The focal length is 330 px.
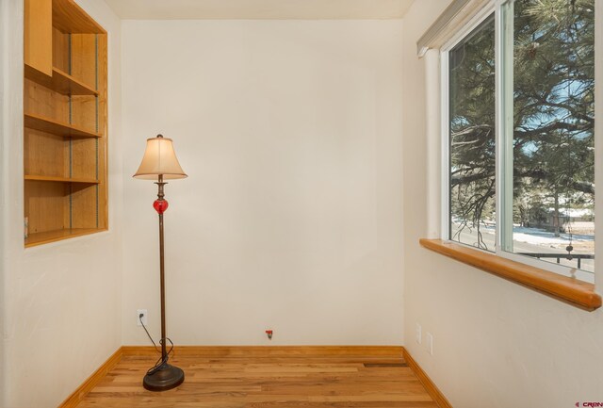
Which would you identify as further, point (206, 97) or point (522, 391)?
point (206, 97)

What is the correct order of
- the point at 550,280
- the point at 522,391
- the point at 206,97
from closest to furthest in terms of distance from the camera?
the point at 550,280
the point at 522,391
the point at 206,97

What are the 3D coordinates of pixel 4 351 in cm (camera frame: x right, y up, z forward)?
(-136, -68, 152)

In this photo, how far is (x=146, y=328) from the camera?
8.64 ft

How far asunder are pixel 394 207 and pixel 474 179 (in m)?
0.84

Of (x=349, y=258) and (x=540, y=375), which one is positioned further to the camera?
(x=349, y=258)

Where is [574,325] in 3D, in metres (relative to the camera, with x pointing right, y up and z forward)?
(0.89, -0.40, 1.08)

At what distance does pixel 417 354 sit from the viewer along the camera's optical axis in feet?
7.76

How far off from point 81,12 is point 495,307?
9.56 feet

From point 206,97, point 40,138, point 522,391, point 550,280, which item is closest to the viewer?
point 550,280

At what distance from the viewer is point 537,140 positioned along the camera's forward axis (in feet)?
4.52

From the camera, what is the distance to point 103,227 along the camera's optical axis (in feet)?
7.90

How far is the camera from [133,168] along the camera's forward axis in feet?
8.60

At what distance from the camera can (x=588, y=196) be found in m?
1.16

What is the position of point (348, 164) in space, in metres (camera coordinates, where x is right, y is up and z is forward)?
(0.37, 0.31, 2.64)

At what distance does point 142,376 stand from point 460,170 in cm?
254

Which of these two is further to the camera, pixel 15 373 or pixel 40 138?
pixel 40 138

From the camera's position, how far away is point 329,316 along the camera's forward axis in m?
2.64

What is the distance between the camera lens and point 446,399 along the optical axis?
1.94 m

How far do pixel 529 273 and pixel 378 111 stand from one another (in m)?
1.73

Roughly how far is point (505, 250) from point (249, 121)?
76.5 inches

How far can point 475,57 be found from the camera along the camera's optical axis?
1.83m

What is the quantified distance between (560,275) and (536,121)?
629 millimetres
